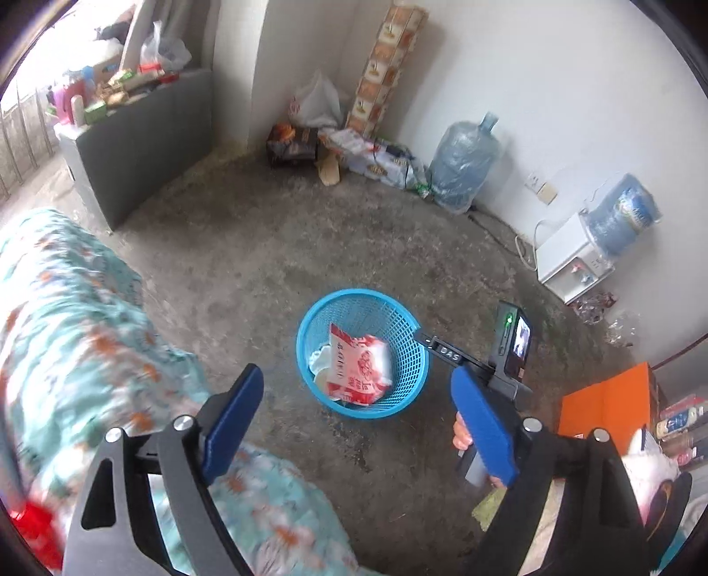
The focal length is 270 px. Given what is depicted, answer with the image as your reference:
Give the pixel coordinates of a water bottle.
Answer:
(465, 163)

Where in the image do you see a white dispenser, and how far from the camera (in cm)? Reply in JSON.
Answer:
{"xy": [575, 262], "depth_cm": 95.9}

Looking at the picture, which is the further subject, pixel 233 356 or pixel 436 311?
pixel 436 311

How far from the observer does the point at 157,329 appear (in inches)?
22.55

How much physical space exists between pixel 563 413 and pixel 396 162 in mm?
1270

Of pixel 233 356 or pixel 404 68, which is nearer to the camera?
pixel 233 356

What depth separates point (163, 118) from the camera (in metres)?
0.583

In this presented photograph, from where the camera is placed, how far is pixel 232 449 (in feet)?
0.249

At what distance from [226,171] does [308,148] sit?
0.334 meters

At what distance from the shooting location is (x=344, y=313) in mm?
594

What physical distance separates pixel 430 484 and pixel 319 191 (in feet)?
3.392

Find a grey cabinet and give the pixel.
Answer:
(141, 132)

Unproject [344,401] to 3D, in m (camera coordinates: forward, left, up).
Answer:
(0.550, 0.022, -0.218)

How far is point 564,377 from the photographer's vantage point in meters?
0.900

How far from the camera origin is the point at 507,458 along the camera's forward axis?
6.3 cm

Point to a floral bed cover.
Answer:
[66, 310]

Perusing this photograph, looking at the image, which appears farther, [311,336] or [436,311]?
[436,311]

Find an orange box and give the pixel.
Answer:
(606,403)

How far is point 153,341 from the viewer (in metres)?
0.246

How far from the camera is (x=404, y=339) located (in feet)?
1.911

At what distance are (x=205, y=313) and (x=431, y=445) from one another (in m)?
0.696

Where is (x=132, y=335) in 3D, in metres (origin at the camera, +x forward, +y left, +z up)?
(0.204, 0.221, -0.037)

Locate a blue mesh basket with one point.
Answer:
(404, 354)
